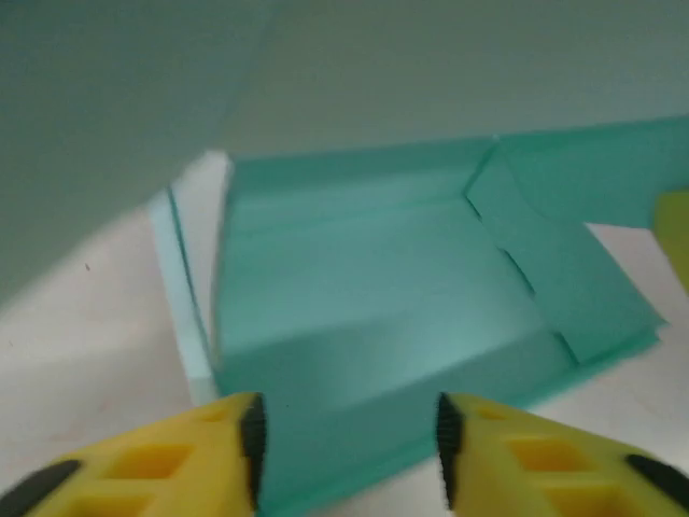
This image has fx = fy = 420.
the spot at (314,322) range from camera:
0.16m.
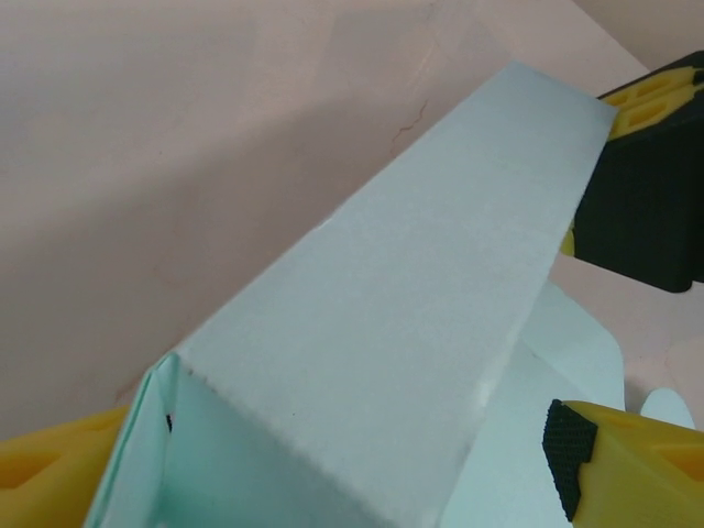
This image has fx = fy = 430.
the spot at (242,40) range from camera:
0.25m.
